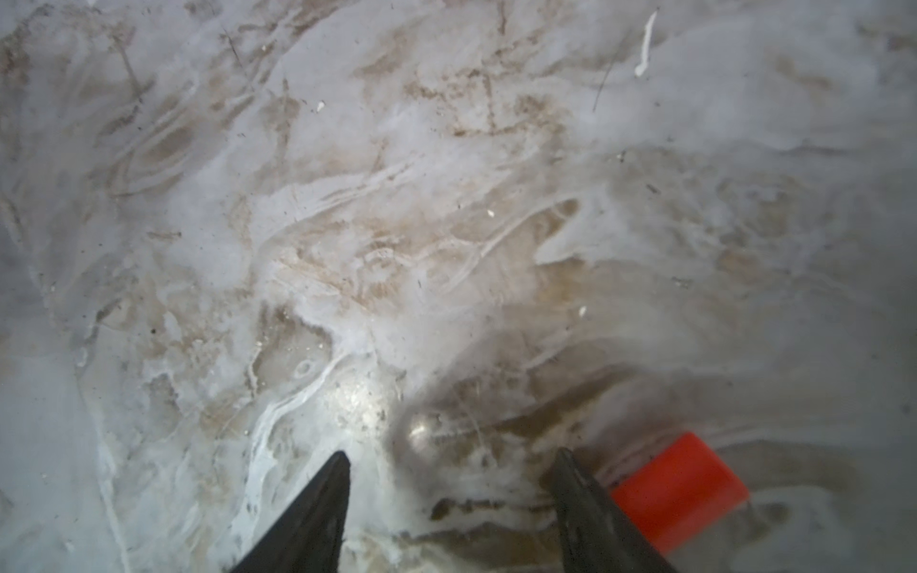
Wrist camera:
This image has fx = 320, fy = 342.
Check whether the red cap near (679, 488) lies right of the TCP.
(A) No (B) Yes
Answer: (B)
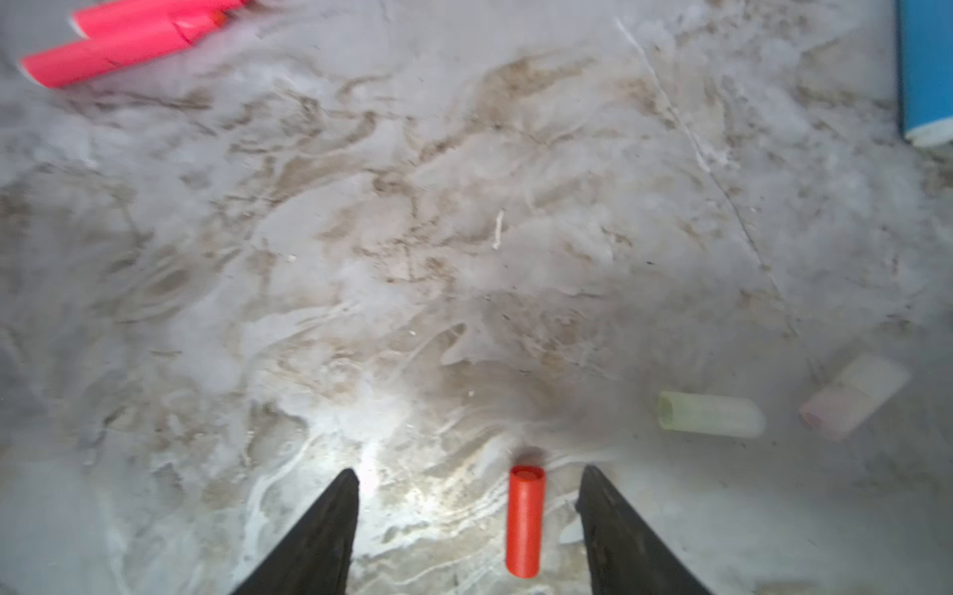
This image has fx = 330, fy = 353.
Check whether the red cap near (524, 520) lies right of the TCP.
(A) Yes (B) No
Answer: (A)
